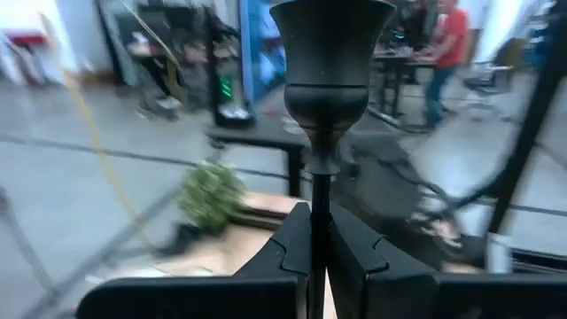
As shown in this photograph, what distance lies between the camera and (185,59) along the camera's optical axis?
437.5 centimetres

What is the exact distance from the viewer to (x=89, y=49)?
4.726 m

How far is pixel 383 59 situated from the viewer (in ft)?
11.533

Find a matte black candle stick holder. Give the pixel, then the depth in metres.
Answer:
(330, 53), 0.076 metres

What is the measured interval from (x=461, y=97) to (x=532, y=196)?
2.116 meters

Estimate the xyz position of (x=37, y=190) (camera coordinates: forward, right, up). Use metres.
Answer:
(2.601, -2.275, -0.260)

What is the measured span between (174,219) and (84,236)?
24.49 inches

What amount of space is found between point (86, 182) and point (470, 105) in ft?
15.877

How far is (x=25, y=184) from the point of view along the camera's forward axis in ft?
8.824

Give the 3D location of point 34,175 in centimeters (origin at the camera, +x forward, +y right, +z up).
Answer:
(283.7, -251.6, -12.4)

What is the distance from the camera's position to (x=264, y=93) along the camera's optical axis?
1.095 meters

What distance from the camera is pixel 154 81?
4.582m

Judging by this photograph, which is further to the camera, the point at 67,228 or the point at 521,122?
the point at 67,228

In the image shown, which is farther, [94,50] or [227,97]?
[94,50]

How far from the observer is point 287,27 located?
78mm

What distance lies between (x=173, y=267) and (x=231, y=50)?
80.9 centimetres

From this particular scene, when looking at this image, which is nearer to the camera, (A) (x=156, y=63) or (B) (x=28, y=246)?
(B) (x=28, y=246)

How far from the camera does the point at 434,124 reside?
11.739ft
